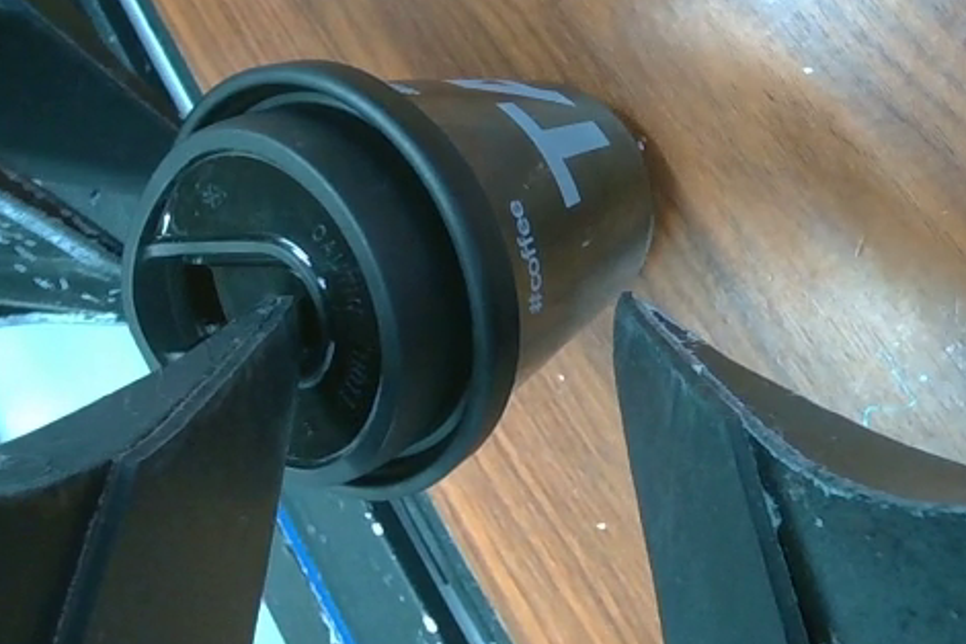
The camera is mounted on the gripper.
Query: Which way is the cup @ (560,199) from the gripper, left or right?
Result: Right.
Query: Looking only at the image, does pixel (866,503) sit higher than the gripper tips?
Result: No.
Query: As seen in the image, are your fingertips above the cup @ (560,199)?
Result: No.
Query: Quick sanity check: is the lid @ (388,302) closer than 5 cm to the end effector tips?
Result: Yes.
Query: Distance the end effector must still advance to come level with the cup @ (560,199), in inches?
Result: 0.9 in.
